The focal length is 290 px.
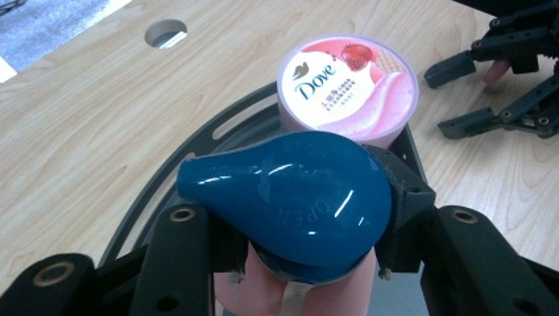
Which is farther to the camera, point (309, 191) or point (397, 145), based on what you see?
point (397, 145)

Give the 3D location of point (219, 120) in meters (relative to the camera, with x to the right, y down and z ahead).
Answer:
(-0.048, -0.030, 0.230)

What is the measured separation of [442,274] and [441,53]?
12.17 inches

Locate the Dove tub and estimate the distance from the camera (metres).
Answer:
(348,84), 0.196 metres

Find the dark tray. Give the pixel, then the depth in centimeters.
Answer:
(158, 178), 20.8 centimeters

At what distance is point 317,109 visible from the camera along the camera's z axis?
187 millimetres

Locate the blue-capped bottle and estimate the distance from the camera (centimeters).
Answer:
(290, 198), 7.2 centimeters

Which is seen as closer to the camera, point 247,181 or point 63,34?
point 247,181

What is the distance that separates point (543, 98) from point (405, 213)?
209 mm

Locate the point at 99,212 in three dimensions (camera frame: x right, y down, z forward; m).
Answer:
(-0.148, 0.045, 0.234)

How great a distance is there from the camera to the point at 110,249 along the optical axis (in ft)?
0.593

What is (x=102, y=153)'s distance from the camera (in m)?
0.261

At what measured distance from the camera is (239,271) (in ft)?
0.281

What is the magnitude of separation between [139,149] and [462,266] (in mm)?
265

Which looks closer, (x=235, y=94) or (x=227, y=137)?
(x=227, y=137)

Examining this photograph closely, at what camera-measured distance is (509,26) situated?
0.239 meters

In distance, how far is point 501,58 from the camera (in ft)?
0.808

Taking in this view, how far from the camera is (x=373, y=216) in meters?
0.072

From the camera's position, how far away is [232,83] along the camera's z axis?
0.295 meters

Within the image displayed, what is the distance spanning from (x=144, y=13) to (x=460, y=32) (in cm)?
37.7
